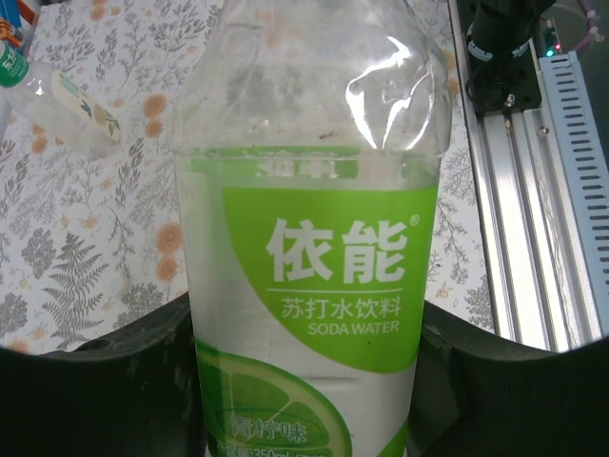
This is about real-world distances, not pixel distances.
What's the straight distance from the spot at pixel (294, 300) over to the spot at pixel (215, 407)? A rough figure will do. I get 3 cm.
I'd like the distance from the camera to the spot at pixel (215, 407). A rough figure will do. Close to 8 cm.
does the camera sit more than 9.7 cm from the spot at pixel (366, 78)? no
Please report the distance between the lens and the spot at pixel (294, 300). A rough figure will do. It's roughly 7 cm from the lens.
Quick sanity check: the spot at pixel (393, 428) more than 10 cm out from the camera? no
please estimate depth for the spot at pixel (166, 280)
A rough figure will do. It's 46 cm away.
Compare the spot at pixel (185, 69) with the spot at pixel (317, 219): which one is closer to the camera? Looks like the spot at pixel (317, 219).
